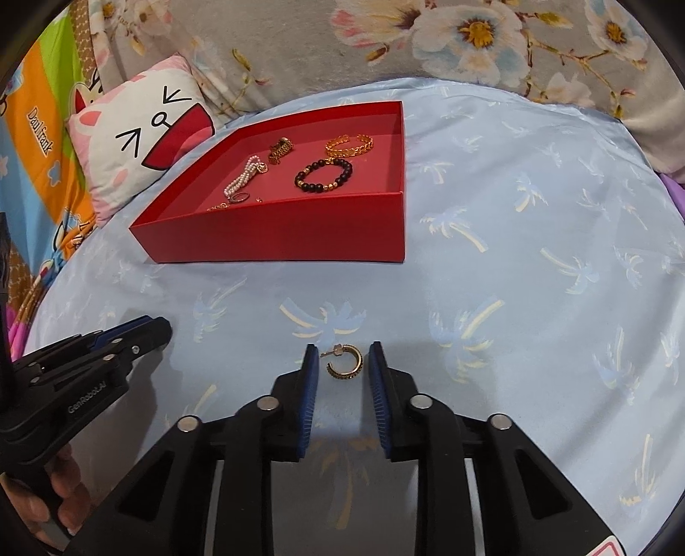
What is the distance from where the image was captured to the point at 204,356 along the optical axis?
145mm

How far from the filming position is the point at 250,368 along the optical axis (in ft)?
0.445

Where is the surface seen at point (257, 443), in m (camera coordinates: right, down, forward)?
(-0.024, 0.042, 0.060)

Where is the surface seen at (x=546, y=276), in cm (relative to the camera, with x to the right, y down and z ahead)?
(13.1, -0.7, 13.5)

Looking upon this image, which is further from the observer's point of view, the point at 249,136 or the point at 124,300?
the point at 249,136

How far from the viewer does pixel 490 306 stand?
0.132 meters

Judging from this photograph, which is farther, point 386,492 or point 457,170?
point 457,170

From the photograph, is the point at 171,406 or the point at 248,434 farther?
the point at 171,406

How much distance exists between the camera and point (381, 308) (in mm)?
146

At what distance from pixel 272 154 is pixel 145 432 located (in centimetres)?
33.1

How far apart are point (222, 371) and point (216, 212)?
3.96 inches

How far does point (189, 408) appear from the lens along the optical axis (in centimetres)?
12.4

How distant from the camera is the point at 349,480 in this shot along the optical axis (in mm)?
92

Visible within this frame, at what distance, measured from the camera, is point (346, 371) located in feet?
0.414

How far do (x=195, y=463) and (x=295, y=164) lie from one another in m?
0.310

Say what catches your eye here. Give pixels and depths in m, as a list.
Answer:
- blue palm-print sheet [534, 256]: 0.147 m

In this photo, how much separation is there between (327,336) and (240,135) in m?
0.351

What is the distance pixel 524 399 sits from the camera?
0.316 feet
